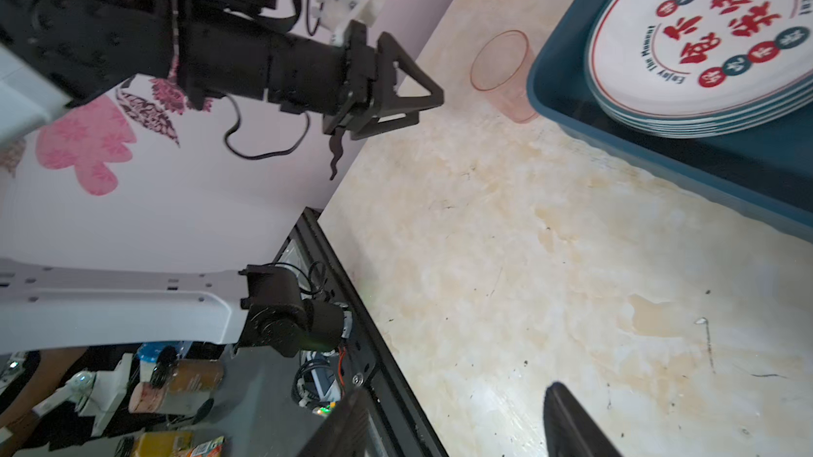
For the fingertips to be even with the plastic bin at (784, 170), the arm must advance 0.162 meters.
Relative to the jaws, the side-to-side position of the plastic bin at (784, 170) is 0.243 meters right.
